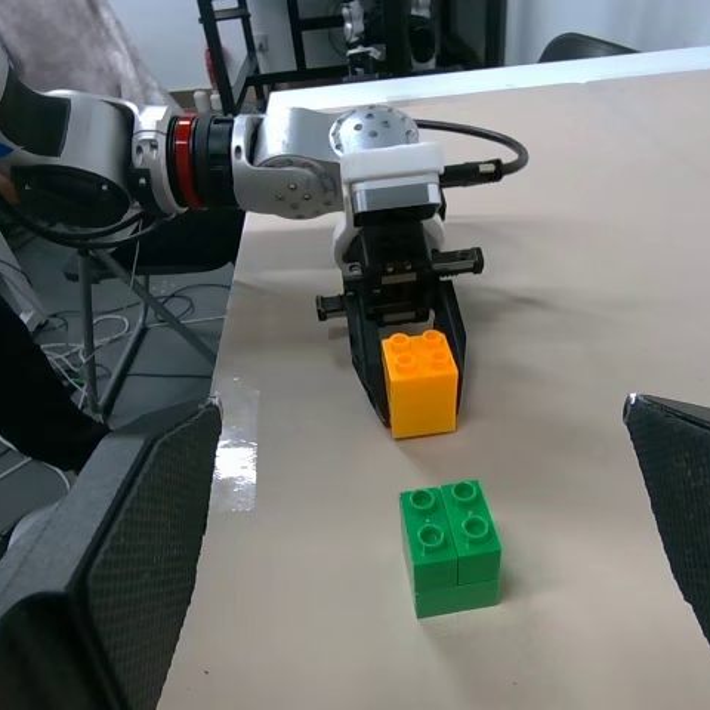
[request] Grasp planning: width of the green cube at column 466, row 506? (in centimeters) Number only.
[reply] 1.4
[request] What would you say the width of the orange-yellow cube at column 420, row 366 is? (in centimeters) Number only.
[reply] 3.2
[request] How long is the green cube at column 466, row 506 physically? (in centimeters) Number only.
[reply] 3.4
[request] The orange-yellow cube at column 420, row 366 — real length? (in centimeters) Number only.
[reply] 4.6
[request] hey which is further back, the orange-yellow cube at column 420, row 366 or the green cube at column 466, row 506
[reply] orange-yellow cube
